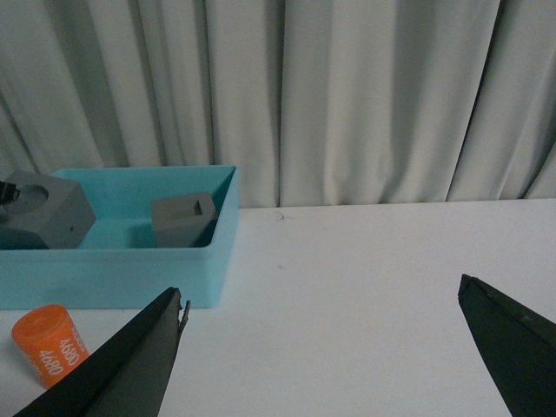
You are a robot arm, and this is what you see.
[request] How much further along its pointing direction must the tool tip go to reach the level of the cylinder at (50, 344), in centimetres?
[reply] 13.8 cm
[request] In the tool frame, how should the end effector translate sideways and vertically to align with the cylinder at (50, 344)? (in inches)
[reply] Left 8.7 in; down 7.7 in
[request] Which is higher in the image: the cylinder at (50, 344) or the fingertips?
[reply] The fingertips
